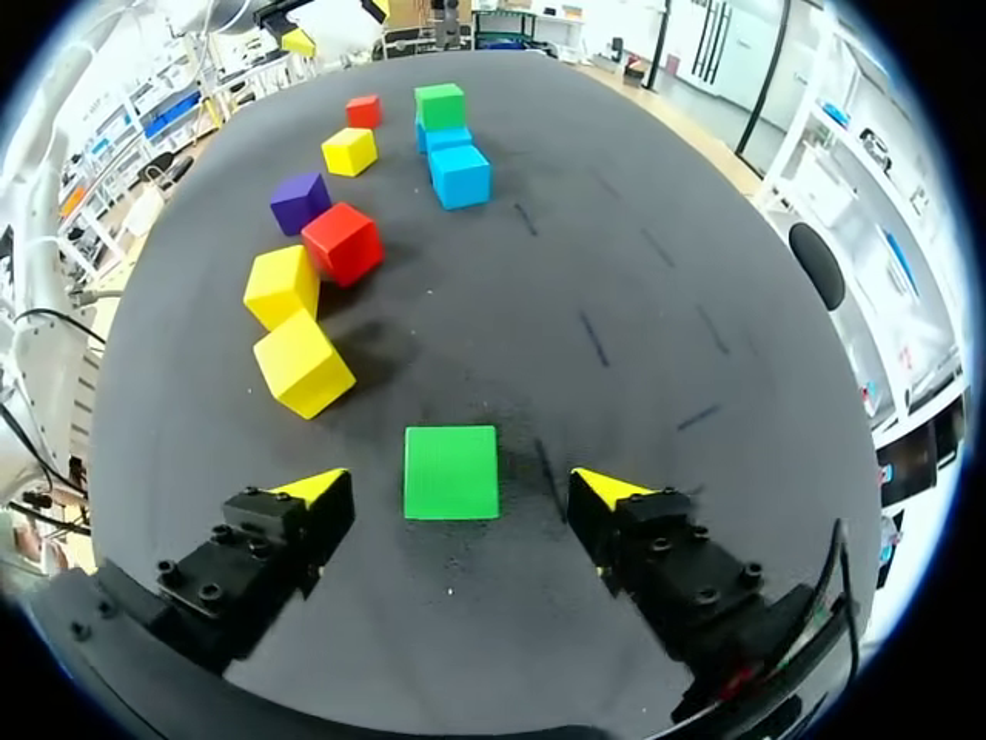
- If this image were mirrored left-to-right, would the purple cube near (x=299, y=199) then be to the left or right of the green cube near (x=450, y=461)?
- Right.
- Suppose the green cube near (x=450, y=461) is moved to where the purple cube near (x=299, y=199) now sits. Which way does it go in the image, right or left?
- Left.
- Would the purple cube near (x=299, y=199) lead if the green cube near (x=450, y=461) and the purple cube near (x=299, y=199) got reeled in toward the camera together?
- No.
